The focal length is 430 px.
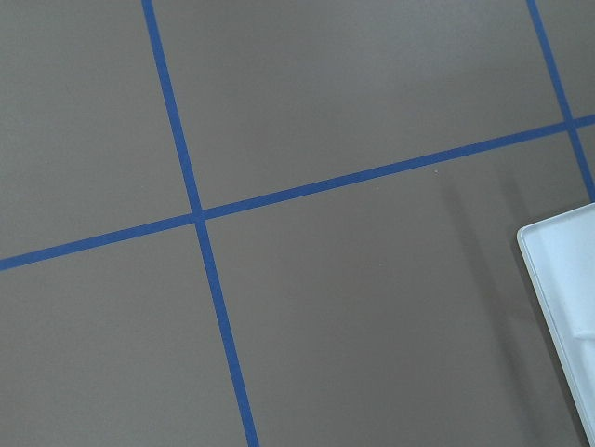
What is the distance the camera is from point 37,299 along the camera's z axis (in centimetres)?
40.3

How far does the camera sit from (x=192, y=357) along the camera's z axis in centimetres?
40.8

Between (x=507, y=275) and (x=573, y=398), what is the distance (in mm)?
138

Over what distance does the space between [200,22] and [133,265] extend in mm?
253

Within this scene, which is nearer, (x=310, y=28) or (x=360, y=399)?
(x=360, y=399)

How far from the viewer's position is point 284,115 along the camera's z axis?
1.437ft

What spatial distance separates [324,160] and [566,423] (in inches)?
14.01

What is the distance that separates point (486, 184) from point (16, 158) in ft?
1.533

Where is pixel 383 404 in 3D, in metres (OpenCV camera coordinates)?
(0.082, 0.172, 0.417)

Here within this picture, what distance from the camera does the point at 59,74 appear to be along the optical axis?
425 millimetres

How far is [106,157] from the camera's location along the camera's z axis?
1.380 feet

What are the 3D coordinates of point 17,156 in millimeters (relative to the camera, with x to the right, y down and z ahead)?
(-270, -66, 414)

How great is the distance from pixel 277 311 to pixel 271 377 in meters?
0.062

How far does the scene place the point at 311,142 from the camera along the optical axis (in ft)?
1.435

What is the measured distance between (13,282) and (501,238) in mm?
477

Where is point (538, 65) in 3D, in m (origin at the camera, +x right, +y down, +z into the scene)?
(0.259, -0.172, 0.464)

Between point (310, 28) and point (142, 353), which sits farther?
point (310, 28)

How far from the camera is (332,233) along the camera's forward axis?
430 mm

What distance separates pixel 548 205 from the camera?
449 mm

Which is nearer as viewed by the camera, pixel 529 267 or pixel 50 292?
pixel 50 292

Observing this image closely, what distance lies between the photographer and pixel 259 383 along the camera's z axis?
1.347ft
